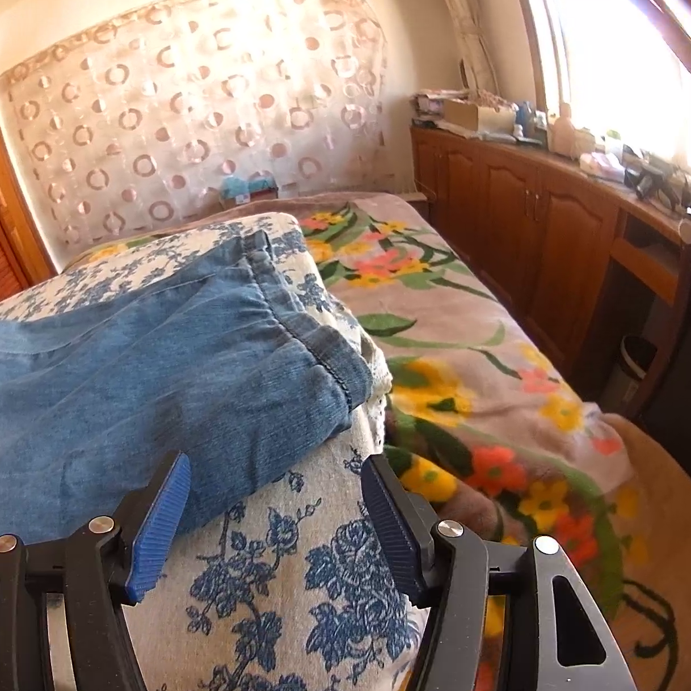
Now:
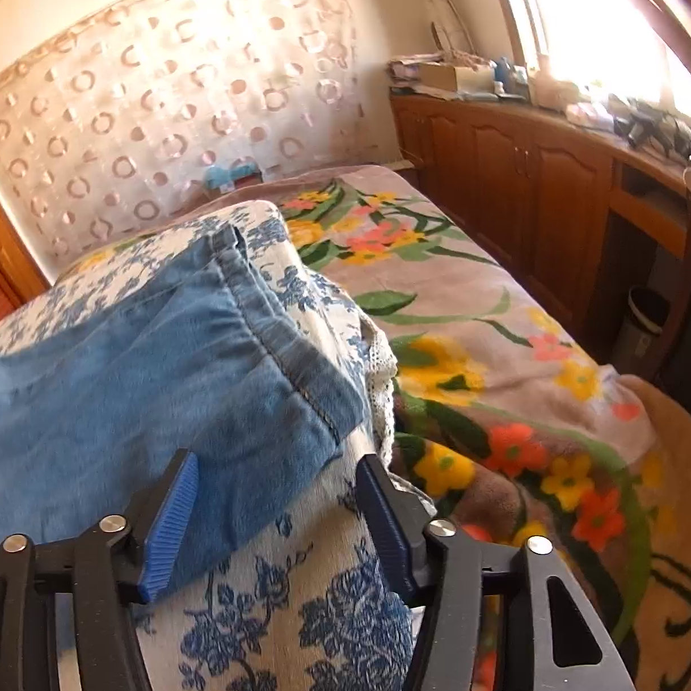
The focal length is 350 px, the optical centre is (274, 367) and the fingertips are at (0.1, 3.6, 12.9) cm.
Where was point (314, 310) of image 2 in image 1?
[329, 312]
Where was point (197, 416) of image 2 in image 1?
[227, 381]
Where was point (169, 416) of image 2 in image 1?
[202, 380]
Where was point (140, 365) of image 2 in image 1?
[174, 338]
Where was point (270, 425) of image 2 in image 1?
[295, 386]
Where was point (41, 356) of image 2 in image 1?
[64, 327]
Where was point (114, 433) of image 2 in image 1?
[145, 394]
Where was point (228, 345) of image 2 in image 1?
[256, 330]
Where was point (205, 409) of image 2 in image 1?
[235, 376]
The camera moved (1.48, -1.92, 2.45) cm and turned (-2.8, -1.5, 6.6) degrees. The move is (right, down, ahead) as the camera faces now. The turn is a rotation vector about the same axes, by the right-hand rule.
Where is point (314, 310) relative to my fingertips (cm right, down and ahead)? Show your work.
In image 1: (329, 312)
Lens distortion: small
Corrected for the turn = (329, 312) rotated by (2.8, 1.5, -6.6) degrees = (331, 287)
Parallax in y = 287 - 310 = -23 px
Pixels from centre = 287 - 367 = -80 px
Depth = (focal length * move down - pixels from centre * move ahead) / parallax = (350 * (-1.92) - (-80) * 2.45) / (-23) = (-672 - (-196)) / (-23) = -476 / (-23) = 20.7 cm
Right of the camera = (x - centre x) * depth / focal length = (314 - 274) * 20.7 / 350 = 2.4 cm
Down from the camera = (y - centre y) * depth / focal length = (310 - 367) * 20.7 / 350 = -3.4 cm
From the fingertips = (right, down, depth) - fingertips = (2.4, -3.4, 20.7) - (0.1, 3.6, 12.9) = (2.3, -7.0, 7.8) cm
Is that point where the fingertips would close? no
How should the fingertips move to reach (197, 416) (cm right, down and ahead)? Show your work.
In image 1: (227, 381)
Lens distortion: small
Corrected for the turn = (227, 381) rotated by (2.8, 1.5, -6.6) degrees = (237, 369)
Parallax in y = 369 - 416 = -47 px
Pixels from centre = 369 - 367 = 2 px
Depth = (focal length * move down - pixels from centre * move ahead) / parallax = (350 * (-1.92) - 2 * 2.45) / (-47) = (-672 - 4.9) / (-47) = -676.9 / (-47) = 14.4 cm
Right of the camera: about -3.3 cm
Down from the camera: about 2.1 cm
From the fingertips = (right, down, depth) - fingertips = (-3.3, 2.1, 14.4) - (0.1, 3.6, 12.9) = (-3.4, -1.5, 1.5) cm
Is that point where the fingertips would close? no
